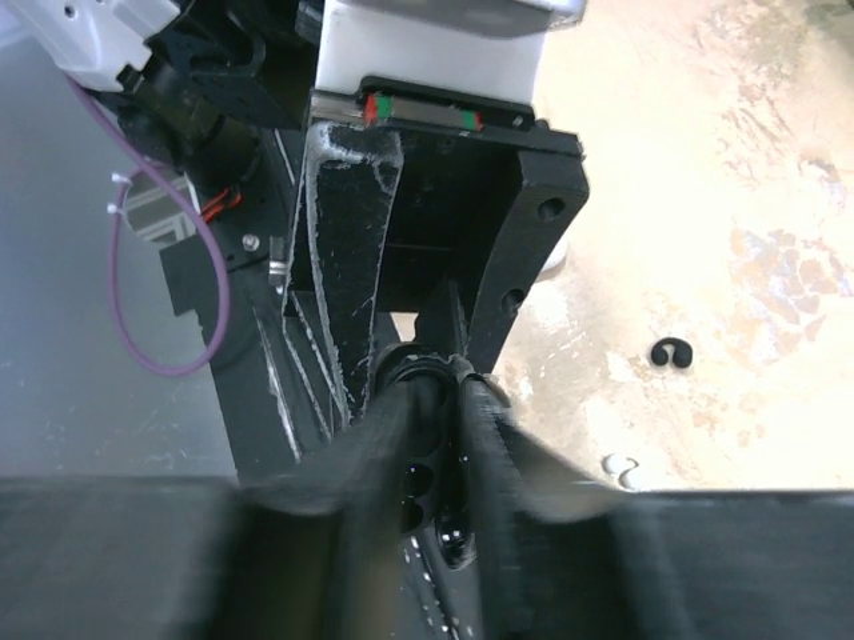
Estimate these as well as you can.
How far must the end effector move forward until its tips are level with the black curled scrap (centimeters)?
Still 13.8 cm.
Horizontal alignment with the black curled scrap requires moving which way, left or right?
Looks like right.
